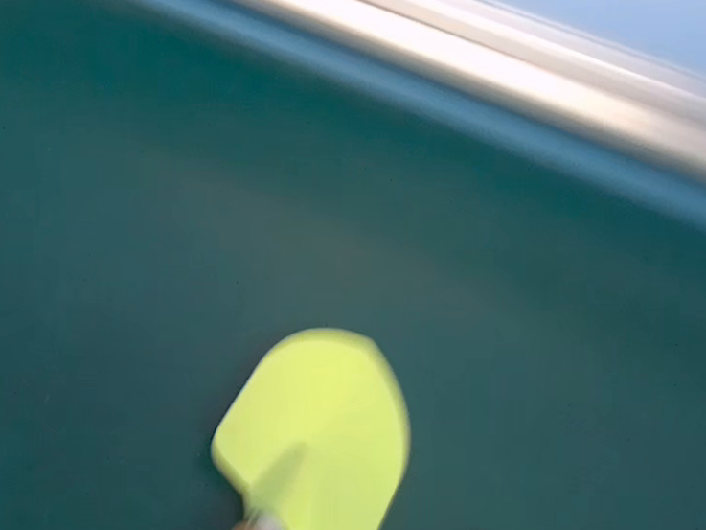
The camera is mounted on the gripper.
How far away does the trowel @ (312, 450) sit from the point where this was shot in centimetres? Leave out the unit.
29.7
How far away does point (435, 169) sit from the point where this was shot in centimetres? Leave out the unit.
44.1
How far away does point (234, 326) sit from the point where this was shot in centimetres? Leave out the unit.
31.8
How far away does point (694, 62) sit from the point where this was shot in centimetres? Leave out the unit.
44.9
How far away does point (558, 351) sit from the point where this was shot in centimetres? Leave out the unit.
40.2
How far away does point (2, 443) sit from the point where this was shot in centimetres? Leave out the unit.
23.9
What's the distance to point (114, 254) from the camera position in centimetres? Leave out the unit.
30.7
